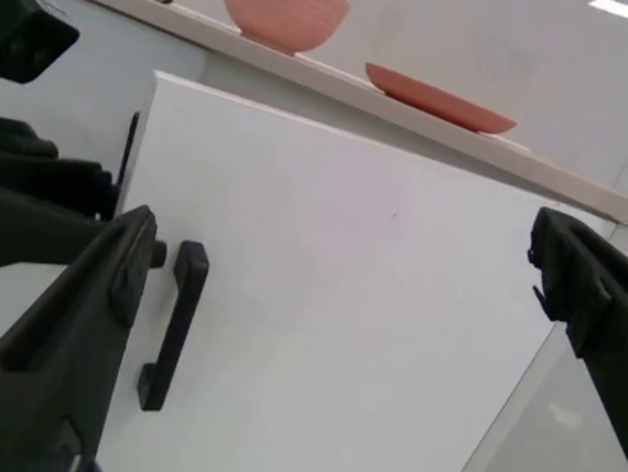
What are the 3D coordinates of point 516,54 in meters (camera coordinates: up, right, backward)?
(0.342, 0.379, -0.926)

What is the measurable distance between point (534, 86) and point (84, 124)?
798 mm

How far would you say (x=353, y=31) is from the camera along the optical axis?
3.197ft

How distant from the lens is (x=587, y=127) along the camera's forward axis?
36.69 inches

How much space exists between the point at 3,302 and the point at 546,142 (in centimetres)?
93.5

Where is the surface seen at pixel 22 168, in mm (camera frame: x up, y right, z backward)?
(30, -131, -220)

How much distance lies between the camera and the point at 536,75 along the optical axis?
92.8 centimetres

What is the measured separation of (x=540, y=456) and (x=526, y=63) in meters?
0.833

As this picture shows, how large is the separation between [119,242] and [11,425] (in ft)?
0.148

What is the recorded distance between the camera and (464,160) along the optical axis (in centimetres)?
42.0

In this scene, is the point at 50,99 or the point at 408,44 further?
the point at 408,44

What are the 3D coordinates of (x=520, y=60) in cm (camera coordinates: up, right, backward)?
(33.0, 38.7, -92.7)

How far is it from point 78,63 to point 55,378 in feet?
1.635

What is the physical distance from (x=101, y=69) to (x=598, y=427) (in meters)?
1.138

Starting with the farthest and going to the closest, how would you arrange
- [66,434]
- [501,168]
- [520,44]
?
[520,44]
[501,168]
[66,434]

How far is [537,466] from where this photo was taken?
1.099 m

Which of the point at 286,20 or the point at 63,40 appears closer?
the point at 63,40

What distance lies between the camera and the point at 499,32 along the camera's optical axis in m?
0.924

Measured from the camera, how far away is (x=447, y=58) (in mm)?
955

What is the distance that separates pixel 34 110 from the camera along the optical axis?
1.688 ft

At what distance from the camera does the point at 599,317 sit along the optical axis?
94mm

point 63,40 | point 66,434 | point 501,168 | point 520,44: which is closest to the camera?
point 66,434

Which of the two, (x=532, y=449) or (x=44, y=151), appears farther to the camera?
(x=532, y=449)
